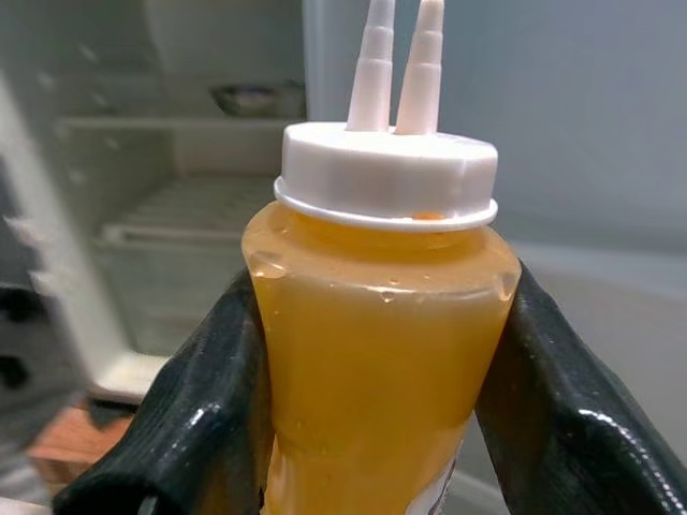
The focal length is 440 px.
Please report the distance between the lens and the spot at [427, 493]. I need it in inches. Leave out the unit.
3.2
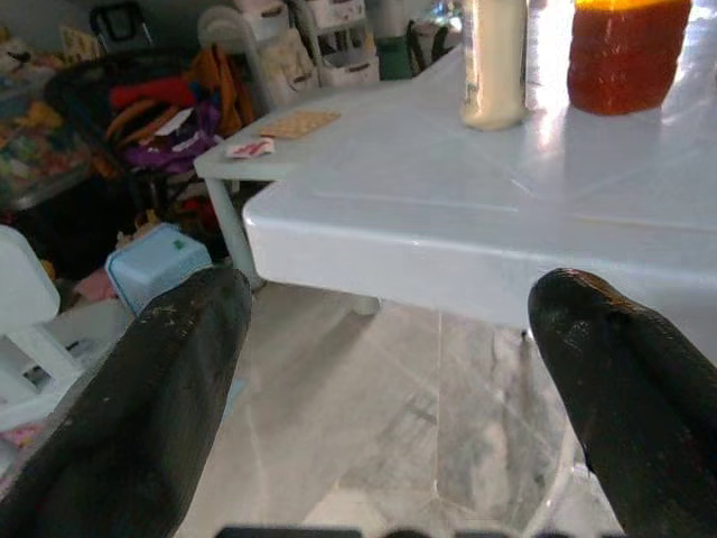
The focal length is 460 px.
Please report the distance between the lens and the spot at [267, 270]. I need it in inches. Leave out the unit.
11.1
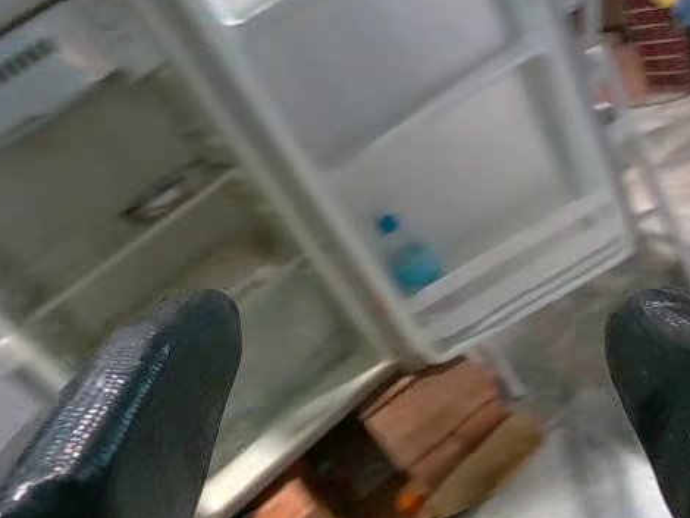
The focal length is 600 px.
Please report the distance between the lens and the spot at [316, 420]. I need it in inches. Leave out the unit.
40.0
